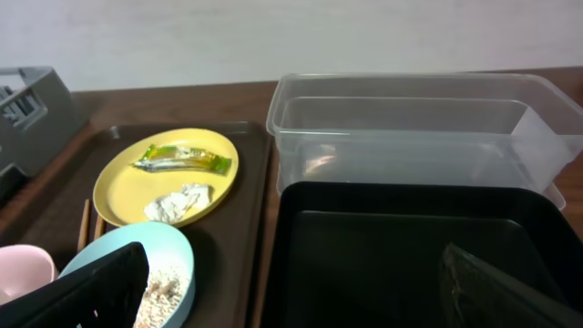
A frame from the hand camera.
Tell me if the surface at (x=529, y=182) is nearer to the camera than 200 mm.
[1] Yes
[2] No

2

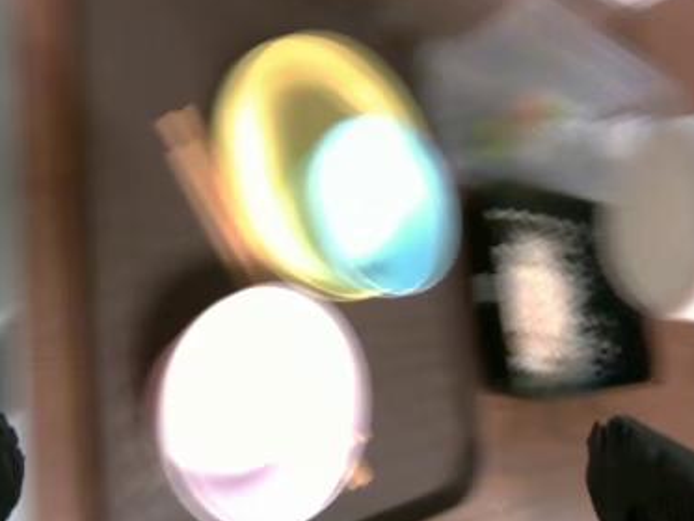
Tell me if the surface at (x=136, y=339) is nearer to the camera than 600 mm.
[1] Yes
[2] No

1

